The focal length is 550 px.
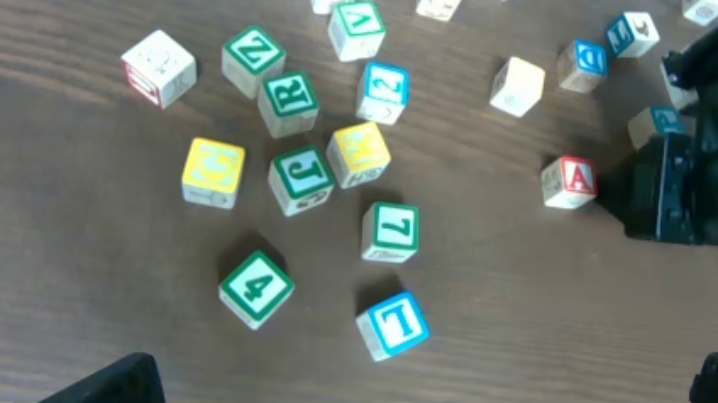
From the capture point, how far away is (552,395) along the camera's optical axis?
0.36m

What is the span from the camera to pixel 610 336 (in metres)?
0.39

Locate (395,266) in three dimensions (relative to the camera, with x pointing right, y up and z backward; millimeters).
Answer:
(25, -44, -371)

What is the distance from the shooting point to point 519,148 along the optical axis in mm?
428

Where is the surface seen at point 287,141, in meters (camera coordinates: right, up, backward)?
(-0.048, 0.041, -0.385)

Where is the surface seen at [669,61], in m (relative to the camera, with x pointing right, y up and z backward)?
(0.200, 0.090, -0.331)

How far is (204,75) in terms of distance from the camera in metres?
0.39

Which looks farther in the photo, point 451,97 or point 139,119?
point 451,97

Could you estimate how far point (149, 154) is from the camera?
14.21 inches

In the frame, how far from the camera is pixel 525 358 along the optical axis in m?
0.37

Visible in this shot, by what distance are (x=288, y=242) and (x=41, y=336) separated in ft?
0.46

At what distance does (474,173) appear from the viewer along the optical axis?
1.346 feet

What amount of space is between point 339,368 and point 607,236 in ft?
0.77

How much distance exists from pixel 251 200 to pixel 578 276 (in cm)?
24.3

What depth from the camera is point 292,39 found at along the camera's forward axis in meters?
0.41

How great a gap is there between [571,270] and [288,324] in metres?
0.21

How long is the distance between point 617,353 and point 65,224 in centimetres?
37.3

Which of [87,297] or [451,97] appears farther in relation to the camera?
[451,97]

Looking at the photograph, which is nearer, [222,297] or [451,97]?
[222,297]

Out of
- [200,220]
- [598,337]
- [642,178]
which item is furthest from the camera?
[598,337]

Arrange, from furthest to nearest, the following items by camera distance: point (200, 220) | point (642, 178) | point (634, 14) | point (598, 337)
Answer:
point (634, 14) → point (598, 337) → point (200, 220) → point (642, 178)

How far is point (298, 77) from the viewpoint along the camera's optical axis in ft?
1.21

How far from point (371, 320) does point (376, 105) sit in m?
0.15
